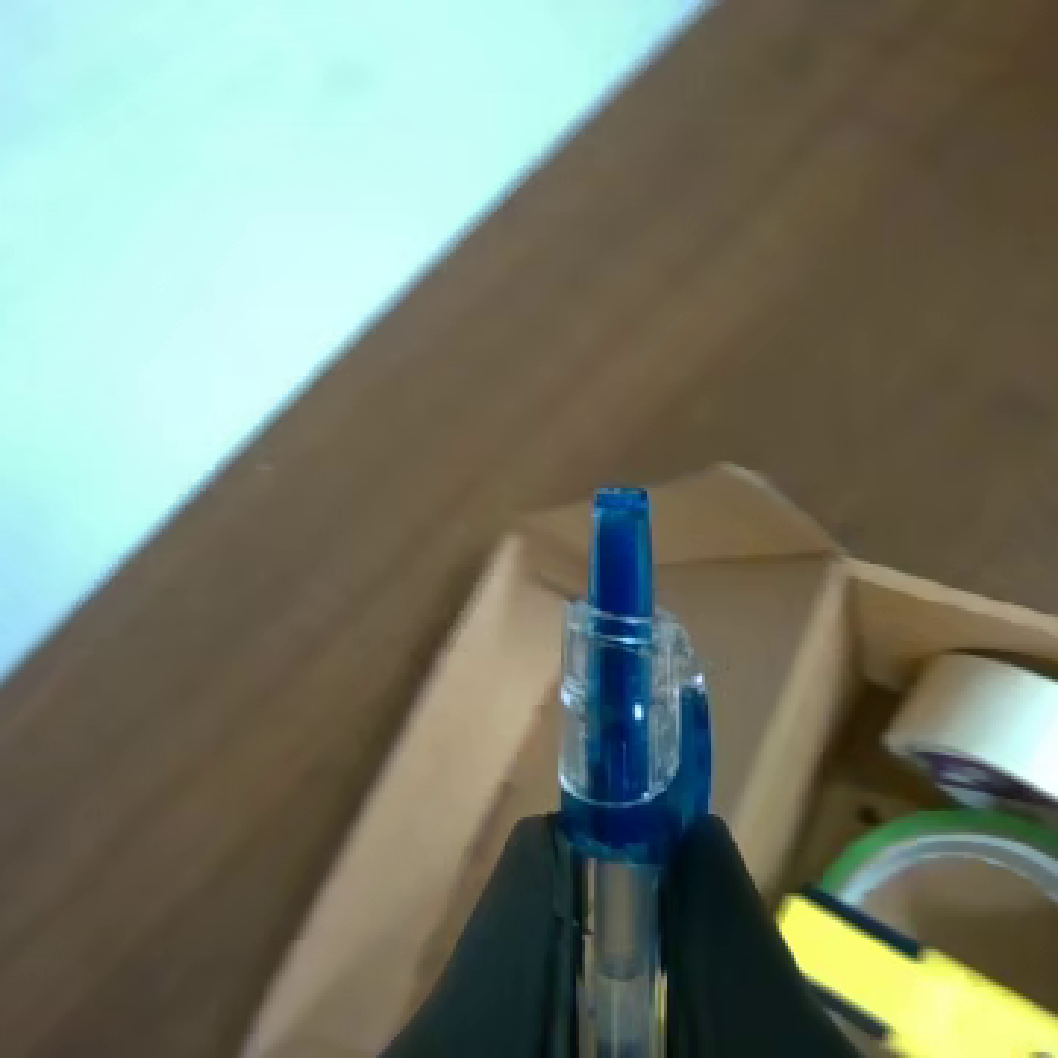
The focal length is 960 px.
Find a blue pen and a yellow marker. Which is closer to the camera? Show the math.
Blue pen: pixel (639, 724), depth ≈ 8.6 cm
Yellow marker: pixel (938, 1012), depth ≈ 21.9 cm
Comparison: 8.6 < 21.9
Answer: blue pen
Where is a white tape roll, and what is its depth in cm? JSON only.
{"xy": [1030, 750], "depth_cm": 22.3}
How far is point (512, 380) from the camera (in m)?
0.426
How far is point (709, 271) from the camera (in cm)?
42.3
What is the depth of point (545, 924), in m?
0.071
